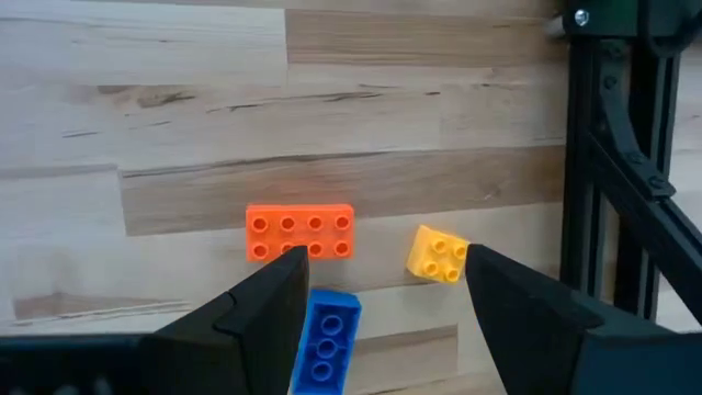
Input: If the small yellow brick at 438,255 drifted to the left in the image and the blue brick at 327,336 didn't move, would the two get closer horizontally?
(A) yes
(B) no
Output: A
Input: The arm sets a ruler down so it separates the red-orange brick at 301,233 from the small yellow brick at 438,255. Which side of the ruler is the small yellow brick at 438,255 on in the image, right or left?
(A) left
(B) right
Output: B
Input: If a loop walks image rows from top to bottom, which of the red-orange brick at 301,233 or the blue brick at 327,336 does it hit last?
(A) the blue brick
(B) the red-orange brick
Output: A
